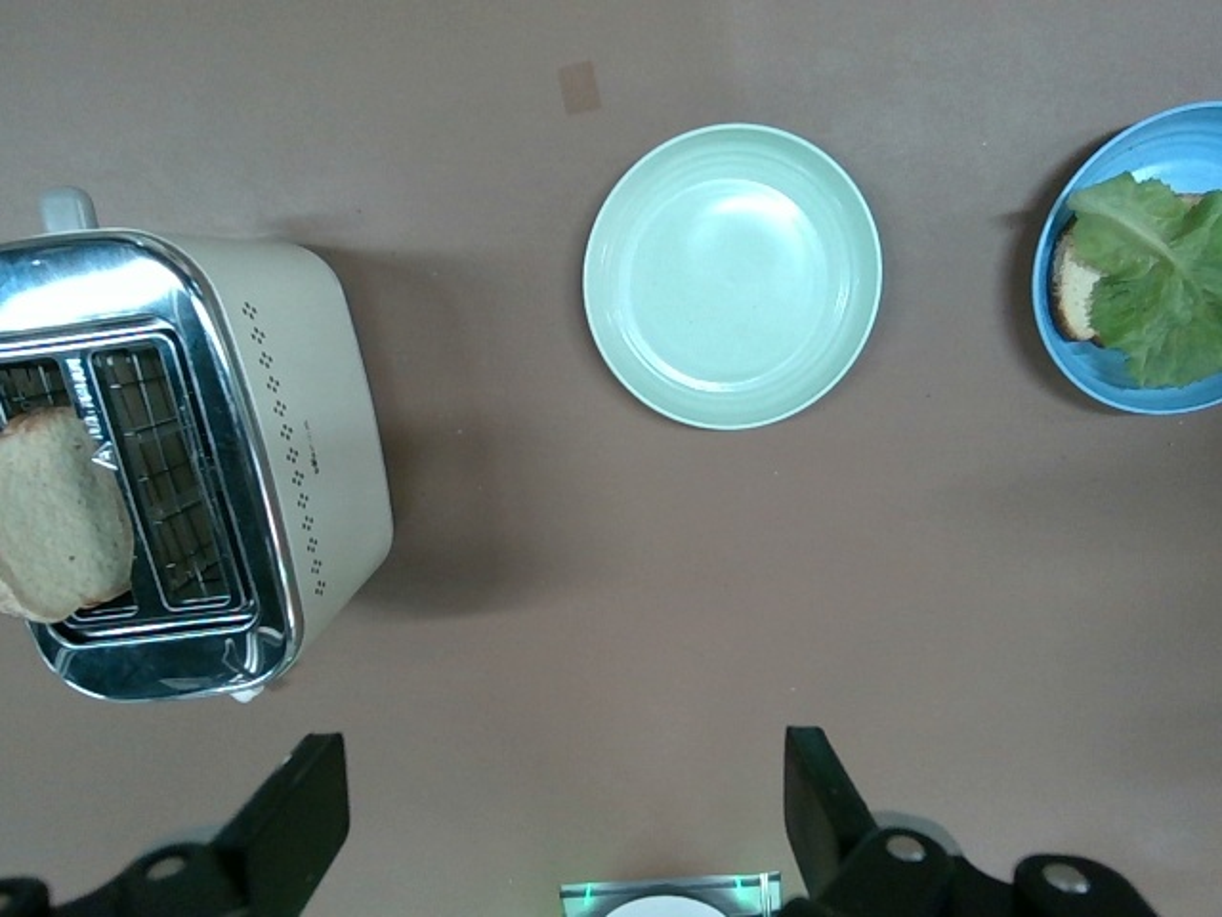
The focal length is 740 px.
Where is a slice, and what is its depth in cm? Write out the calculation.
Position in the image: (65, 524)
Endpoints: (66, 409), (66, 618)
Apparent size = 618 − 409 = 209 px
Real size ≈ 10.6 cm
Distance = focal length × real size / apparent size = 740 × 10.6 / 209 = 37.5 cm
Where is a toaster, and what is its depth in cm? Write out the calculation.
Position in the image: (205, 358)
Endpoints: (161, 236), (229, 695)
Apparent size = √((229 − 161)² + (695 − 236)²) = 464 px
Real size ≈ 24.5 cm
Distance = focal length × real size / apparent size = 740 × 24.5 / 464 = 39.1 cm
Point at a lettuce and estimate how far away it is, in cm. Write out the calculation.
Position in the image: (1152, 239)
Endpoints: (1145, 182), (1145, 386)
Apparent size = 386 − 182 = 204 px
Real size ≈ 13.3 cm
Distance = focal length × real size / apparent size = 740 × 13.3 / 204 = 48.2 cm
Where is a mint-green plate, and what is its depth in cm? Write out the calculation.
Position in the image: (736, 253)
Endpoints: (733, 125), (733, 428)
Apparent size = 428 − 125 = 303 px
Real size ≈ 19.9 cm
Distance = focal length × real size / apparent size = 740 × 19.9 / 303 = 48.6 cm
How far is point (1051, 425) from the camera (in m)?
0.53
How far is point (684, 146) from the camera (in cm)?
47.5
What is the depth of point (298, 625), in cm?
40.3
